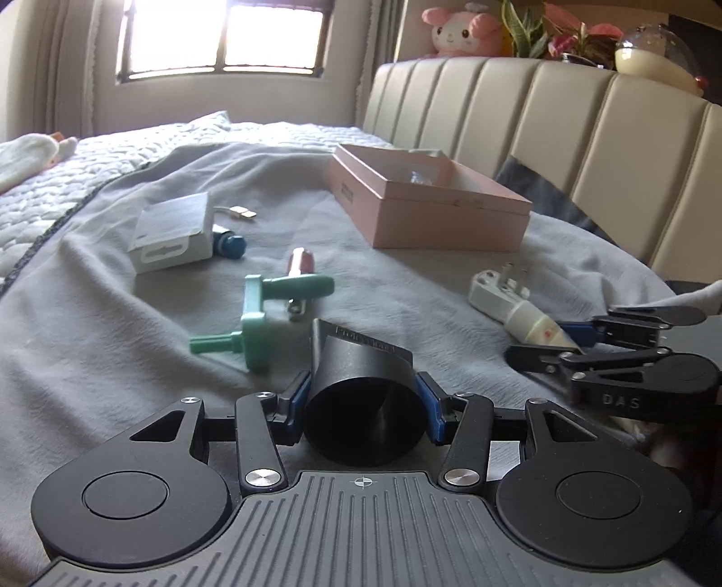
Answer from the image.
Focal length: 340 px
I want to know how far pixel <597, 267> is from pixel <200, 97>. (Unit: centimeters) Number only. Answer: 226.6
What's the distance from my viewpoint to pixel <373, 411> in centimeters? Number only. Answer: 13.5
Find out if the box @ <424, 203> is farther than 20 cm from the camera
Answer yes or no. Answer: yes
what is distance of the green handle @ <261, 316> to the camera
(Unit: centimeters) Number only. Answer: 16.9
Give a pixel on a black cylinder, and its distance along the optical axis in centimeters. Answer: <365, 397>, 13.5 cm
